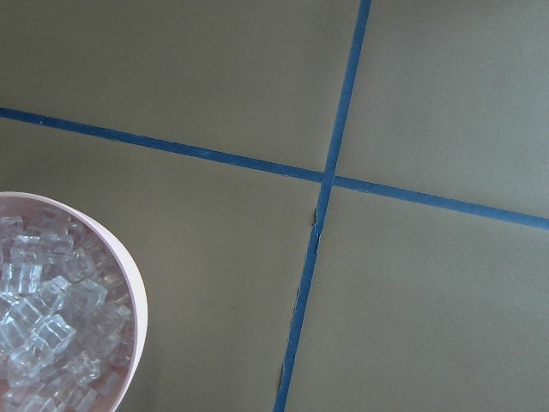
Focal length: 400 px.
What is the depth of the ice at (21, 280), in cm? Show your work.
True size ≈ 2.4 cm
Edges: (21, 263), (21, 293)
Size in pixels = 293 − 263 = 30 px
Distance from the camera = focal length × true size / size in pixels = 400 × 2.4 / 30 = 32.0 cm
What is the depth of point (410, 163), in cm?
37.8
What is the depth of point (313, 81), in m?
0.385
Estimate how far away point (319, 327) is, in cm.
37.6
